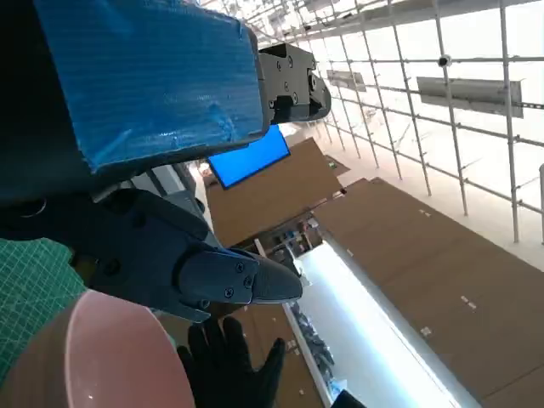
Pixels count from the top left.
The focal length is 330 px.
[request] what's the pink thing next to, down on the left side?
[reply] the pink bowl is next to the green mat with grid lines.
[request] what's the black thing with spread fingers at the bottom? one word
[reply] glove
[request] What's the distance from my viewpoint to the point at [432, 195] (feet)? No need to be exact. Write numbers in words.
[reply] twelve feet
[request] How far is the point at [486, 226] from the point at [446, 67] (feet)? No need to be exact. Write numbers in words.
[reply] five feet
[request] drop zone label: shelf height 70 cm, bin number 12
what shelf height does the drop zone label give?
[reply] 70 cm
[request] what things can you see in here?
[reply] gripper, pink bowl, green mat, black glove, blue screen, cardboard-brown panels, metal grid
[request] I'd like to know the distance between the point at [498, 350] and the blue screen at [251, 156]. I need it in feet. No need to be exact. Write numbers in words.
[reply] six feet
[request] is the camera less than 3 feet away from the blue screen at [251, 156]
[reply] no
